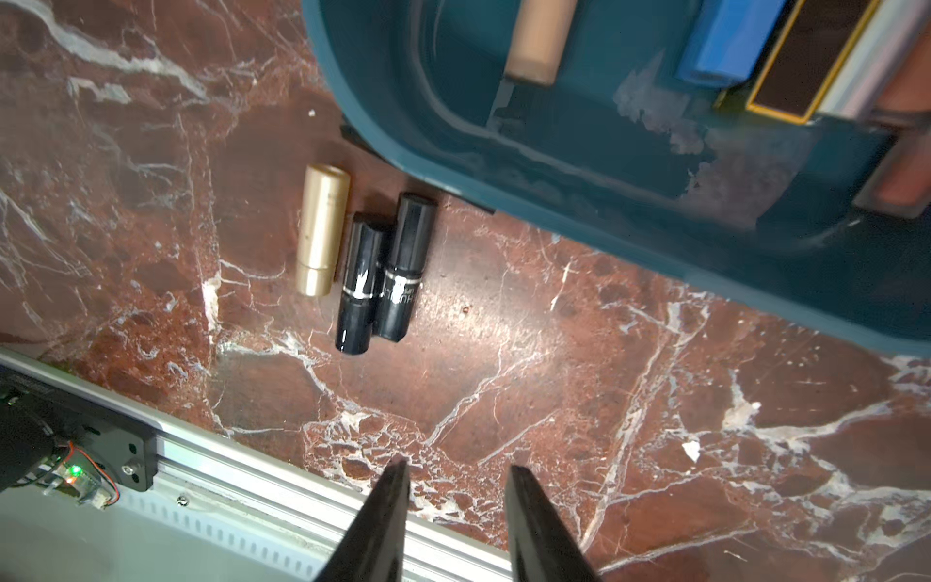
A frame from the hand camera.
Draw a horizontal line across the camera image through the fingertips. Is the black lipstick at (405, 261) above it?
Yes
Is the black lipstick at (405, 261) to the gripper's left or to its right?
Left
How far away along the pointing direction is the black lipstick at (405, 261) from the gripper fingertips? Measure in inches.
3.6 inches
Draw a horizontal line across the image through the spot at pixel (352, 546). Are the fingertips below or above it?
Above
